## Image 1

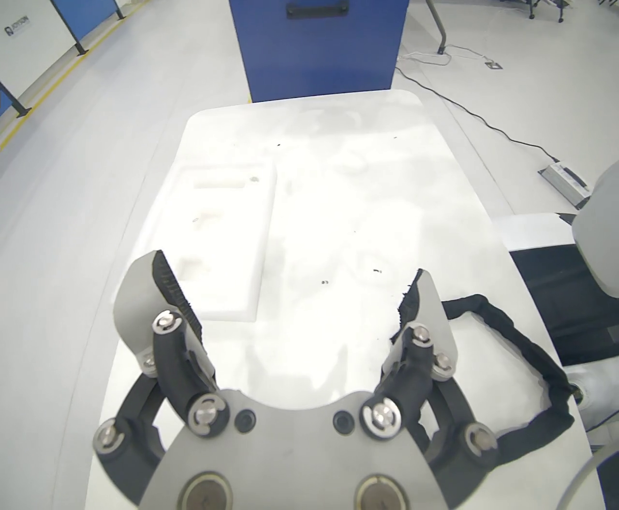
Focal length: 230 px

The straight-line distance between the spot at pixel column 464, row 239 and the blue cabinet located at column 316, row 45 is 57.3 cm.
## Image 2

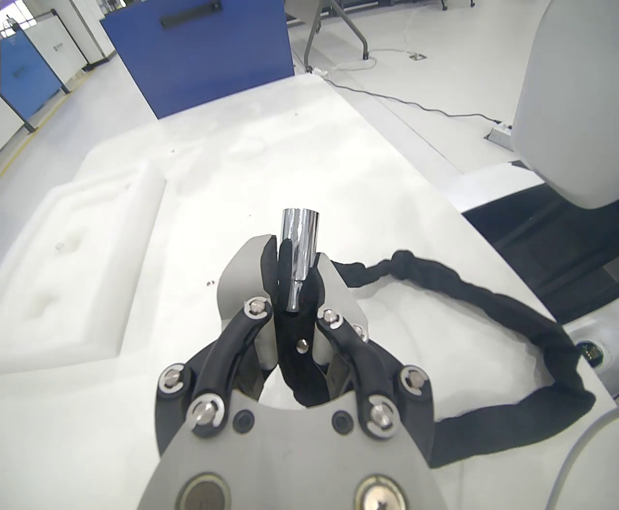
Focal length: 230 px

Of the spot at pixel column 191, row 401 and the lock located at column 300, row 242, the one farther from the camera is the lock located at column 300, row 242.
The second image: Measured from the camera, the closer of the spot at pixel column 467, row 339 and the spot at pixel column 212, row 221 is the spot at pixel column 467, row 339.
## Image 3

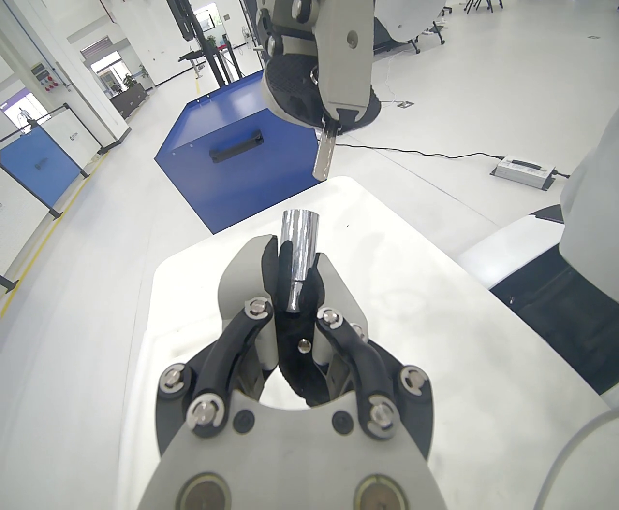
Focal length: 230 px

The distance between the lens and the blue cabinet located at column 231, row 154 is 57.2 cm.
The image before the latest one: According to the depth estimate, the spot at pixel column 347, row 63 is 208.2 cm from the camera.
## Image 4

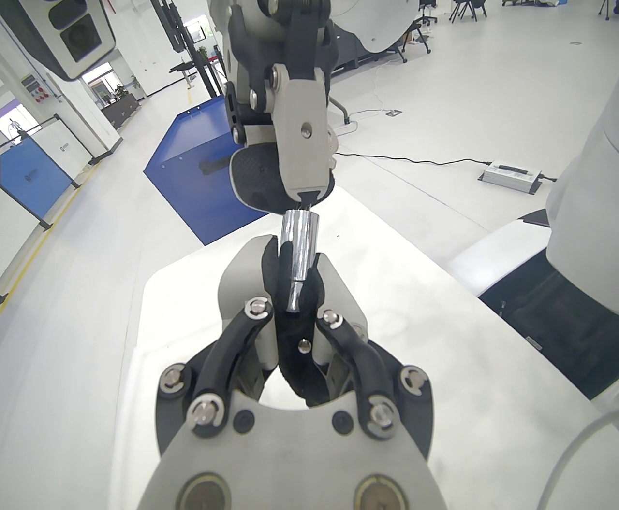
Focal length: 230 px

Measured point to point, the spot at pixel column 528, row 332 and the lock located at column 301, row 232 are 76.9 cm apart.
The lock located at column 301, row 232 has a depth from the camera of 11.2 cm.
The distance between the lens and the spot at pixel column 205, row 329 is 40.9 cm.
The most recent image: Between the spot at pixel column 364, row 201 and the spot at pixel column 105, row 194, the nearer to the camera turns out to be the spot at pixel column 364, row 201.
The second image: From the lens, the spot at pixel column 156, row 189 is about 36.3 cm away.
